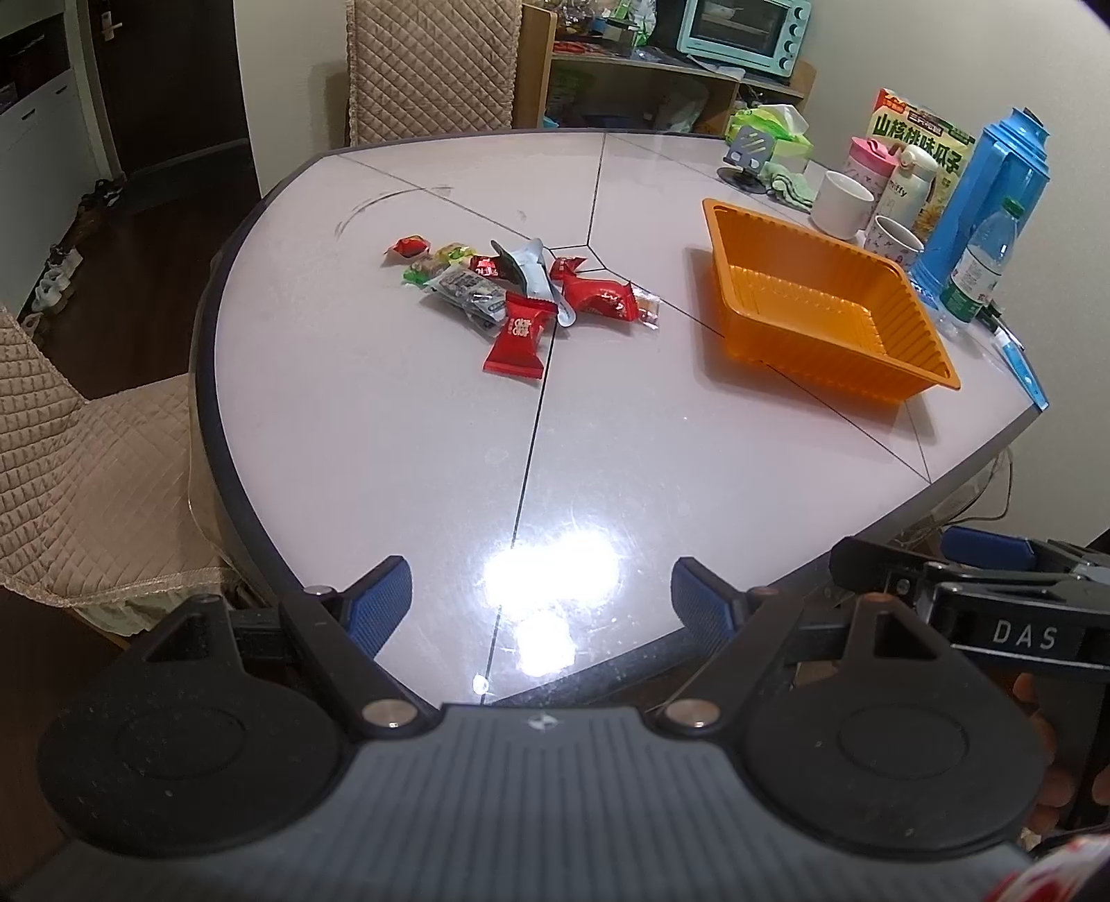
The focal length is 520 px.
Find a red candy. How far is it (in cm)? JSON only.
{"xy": [514, 355], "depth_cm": 40.5}
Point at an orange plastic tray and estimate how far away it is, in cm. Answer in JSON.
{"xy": [818, 308], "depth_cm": 53.3}
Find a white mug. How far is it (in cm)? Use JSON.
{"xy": [841, 205], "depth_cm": 61.4}
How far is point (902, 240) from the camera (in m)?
0.605
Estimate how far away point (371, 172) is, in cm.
60.7
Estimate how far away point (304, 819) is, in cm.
3.8
